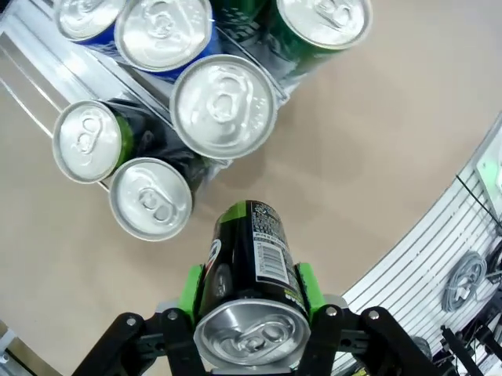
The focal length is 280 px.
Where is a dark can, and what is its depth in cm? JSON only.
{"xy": [253, 324], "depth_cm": 10.1}
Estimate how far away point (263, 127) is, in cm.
13.9
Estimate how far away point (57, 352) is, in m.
0.347
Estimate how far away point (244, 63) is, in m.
0.128
